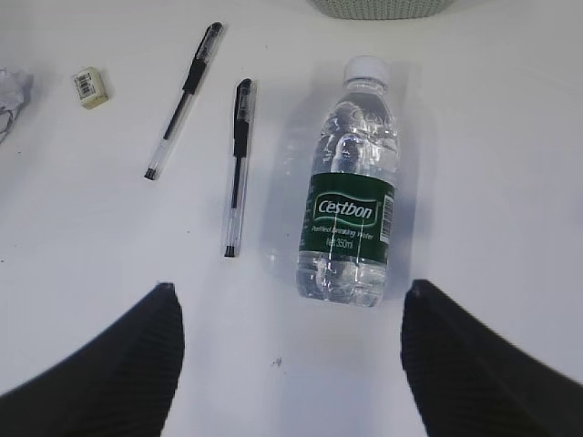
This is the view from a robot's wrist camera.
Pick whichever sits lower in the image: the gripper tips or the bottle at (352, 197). the gripper tips
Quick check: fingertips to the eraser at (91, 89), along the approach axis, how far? 30.8 cm
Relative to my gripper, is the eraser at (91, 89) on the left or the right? left
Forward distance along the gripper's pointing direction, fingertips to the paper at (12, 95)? 34.0 cm
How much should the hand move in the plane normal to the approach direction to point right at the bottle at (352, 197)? 4.3 cm to the right, 4.2 cm down
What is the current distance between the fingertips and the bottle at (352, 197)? 17.1 cm
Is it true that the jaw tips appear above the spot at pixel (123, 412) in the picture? yes
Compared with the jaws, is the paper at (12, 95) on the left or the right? left
